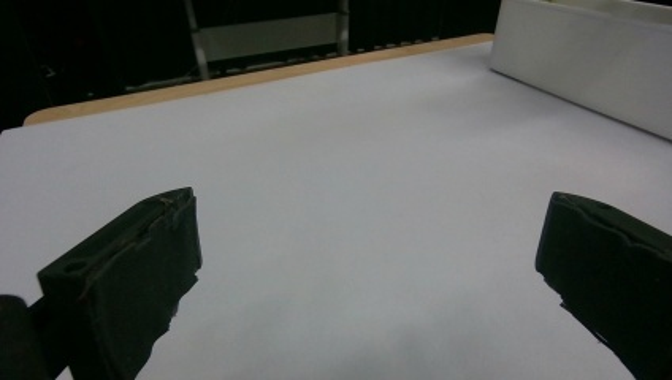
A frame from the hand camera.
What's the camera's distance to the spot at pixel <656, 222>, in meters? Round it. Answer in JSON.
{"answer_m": 0.25}
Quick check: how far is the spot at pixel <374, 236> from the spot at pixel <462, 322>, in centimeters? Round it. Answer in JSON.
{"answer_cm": 7}
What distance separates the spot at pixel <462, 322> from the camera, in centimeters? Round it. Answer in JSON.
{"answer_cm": 18}
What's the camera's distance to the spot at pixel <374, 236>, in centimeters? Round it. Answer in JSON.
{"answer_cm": 23}
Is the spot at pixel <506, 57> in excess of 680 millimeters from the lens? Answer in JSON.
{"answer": false}
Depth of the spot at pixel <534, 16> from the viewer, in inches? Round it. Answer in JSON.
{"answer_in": 16}
